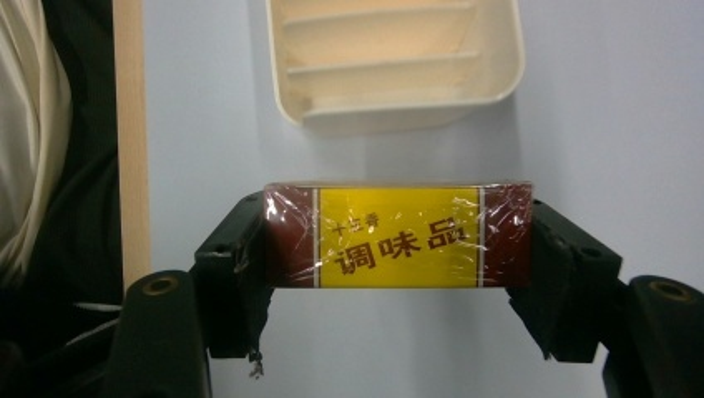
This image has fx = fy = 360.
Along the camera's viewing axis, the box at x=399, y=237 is 82 mm out.
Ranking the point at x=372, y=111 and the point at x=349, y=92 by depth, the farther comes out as the point at x=349, y=92.
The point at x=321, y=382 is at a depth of 279 mm.
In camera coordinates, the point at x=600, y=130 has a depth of 289 mm.
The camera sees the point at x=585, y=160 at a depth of 288 mm.
